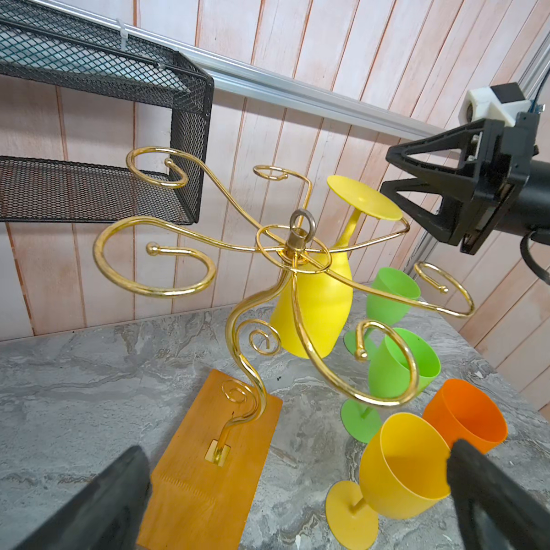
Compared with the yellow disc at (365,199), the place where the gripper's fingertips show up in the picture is lower.
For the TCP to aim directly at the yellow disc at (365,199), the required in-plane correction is 60mm to the right and 26mm up.
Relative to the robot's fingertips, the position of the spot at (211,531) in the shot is lower.
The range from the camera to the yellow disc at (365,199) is 271mm.
